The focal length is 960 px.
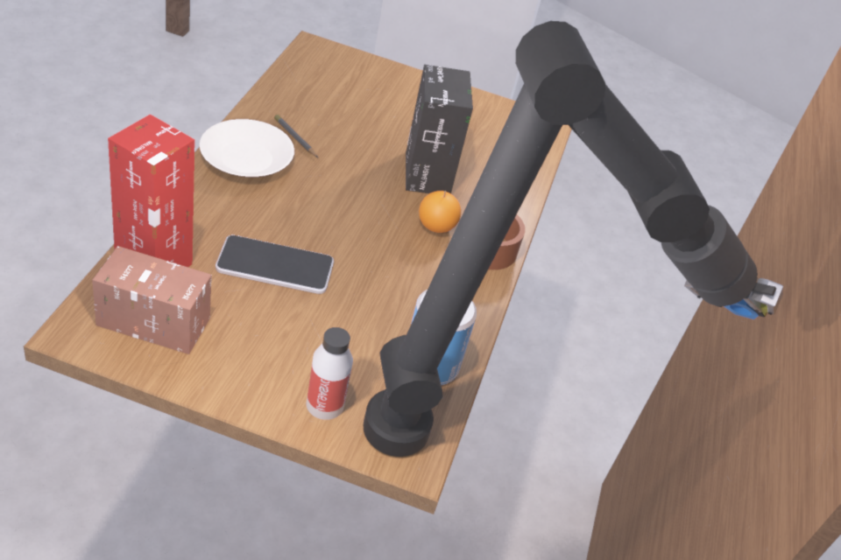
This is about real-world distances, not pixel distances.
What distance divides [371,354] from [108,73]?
229.0 cm

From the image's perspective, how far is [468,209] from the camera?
2.997 ft

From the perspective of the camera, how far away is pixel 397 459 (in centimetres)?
112.1

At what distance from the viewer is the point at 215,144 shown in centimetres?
146.1

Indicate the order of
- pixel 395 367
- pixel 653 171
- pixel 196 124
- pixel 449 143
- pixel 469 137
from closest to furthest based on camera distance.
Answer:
pixel 653 171, pixel 395 367, pixel 449 143, pixel 469 137, pixel 196 124

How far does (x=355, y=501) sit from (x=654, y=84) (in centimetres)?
227.1

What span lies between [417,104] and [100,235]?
1.46 metres

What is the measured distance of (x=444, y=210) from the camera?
1382 millimetres

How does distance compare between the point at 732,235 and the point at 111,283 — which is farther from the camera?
the point at 111,283

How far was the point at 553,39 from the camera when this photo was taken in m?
0.80

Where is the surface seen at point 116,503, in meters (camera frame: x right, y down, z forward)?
(-0.651, 0.479, 2.061)

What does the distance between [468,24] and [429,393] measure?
2223mm

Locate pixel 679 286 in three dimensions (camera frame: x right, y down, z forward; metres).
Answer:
(0.780, 0.020, 2.901)

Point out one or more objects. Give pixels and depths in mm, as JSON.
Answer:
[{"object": "plate", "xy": [246, 148], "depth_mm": 1477}]

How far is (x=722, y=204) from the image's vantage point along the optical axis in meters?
3.25

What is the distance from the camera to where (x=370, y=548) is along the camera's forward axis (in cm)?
209.3

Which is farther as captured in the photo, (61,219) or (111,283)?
(61,219)

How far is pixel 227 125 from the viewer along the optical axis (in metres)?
1.48
